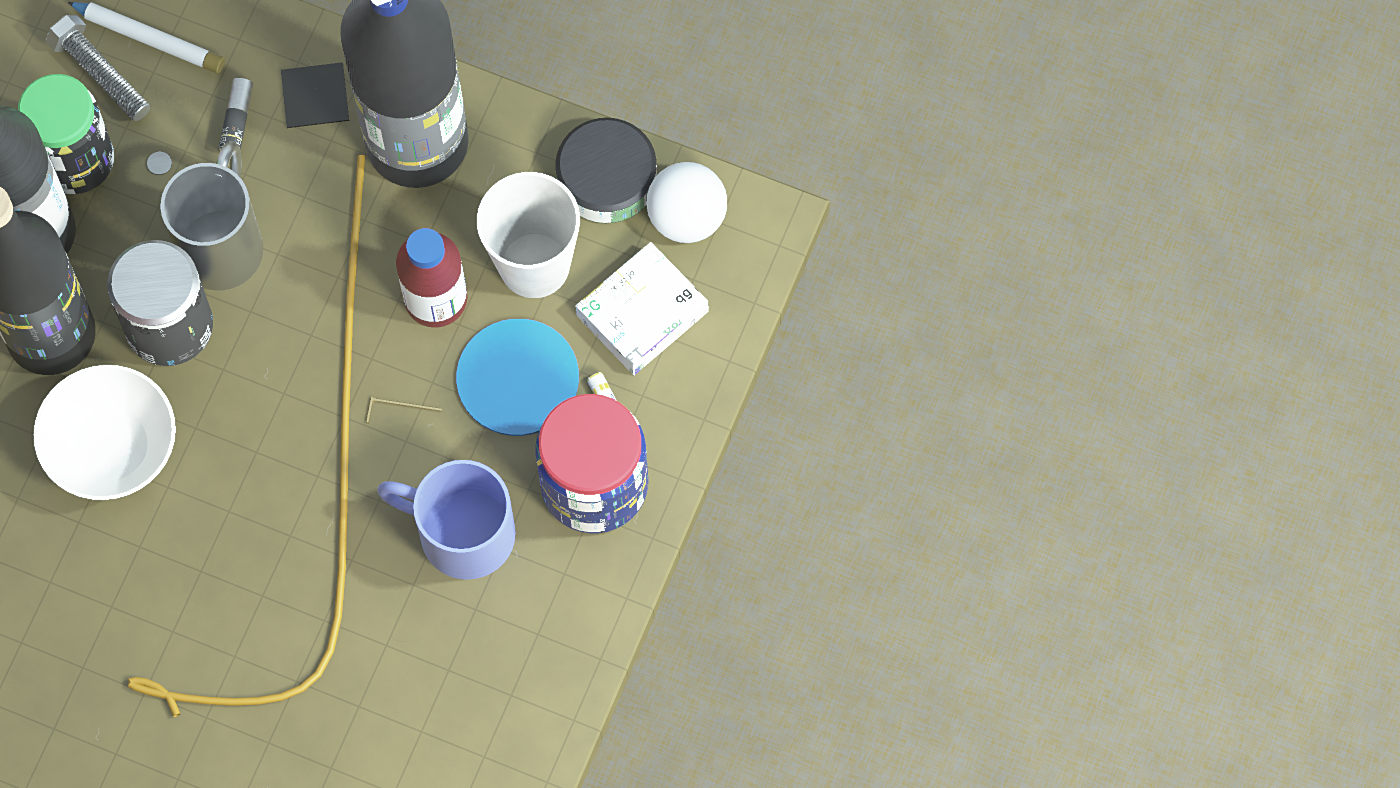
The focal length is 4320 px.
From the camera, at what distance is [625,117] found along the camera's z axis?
14.324ft

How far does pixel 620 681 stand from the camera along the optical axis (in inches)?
138.24

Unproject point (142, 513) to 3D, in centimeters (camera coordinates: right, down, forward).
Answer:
(-46.0, 9.9, 356.1)

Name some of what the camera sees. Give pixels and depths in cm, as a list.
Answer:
- bolt [95, 64]: 366.2 cm
- tile [314, 95]: 367.5 cm

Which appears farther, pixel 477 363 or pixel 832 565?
pixel 832 565

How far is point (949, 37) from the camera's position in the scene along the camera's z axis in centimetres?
439.0

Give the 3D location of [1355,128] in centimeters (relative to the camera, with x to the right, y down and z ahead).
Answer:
(66.1, -26.8, 435.3)

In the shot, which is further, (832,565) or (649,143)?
(832,565)

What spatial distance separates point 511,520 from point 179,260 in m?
0.344

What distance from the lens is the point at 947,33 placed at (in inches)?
172.88

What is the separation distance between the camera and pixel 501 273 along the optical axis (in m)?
3.573

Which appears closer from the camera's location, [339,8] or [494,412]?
[494,412]

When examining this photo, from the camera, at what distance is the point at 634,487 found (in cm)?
348.2

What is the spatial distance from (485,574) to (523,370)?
0.586 feet

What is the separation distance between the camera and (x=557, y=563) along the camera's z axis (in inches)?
139.49

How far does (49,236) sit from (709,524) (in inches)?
39.10

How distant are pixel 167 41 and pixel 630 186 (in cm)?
42.1

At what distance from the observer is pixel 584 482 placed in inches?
135.64
